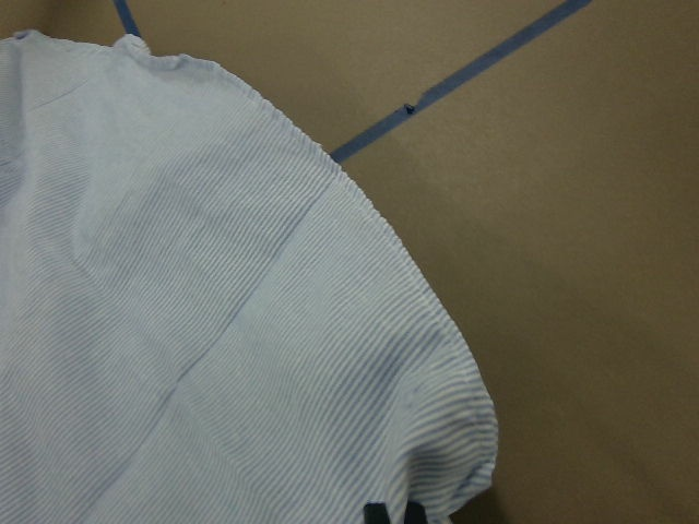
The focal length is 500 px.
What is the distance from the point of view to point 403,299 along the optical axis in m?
0.21

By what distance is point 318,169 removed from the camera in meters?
0.29

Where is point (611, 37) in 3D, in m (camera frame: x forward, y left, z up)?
(0.253, -0.131, 0.112)

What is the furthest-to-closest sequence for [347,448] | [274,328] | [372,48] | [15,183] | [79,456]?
[15,183]
[372,48]
[79,456]
[274,328]
[347,448]

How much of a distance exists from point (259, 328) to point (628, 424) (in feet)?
0.53

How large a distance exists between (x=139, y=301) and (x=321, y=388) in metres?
0.13

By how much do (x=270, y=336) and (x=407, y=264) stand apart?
75 millimetres

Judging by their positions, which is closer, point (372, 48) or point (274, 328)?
point (274, 328)

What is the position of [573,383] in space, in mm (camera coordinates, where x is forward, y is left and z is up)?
(201, -89, -49)

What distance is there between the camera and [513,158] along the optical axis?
0.24 m

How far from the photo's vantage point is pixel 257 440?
0.740ft

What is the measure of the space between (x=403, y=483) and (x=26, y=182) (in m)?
0.31

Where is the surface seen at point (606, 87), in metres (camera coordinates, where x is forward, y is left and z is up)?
(0.244, -0.124, 0.084)

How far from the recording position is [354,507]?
18.5cm

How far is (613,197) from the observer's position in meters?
0.22

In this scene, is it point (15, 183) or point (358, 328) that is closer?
point (358, 328)

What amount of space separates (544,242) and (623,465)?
0.307 ft

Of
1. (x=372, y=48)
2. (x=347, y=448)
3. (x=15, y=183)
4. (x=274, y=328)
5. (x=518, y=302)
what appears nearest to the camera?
(x=347, y=448)

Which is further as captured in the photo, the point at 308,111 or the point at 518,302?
the point at 308,111

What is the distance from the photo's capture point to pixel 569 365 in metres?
0.20

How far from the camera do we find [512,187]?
23.9 centimetres

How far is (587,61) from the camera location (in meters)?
0.25

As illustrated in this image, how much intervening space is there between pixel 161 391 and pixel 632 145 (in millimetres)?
259
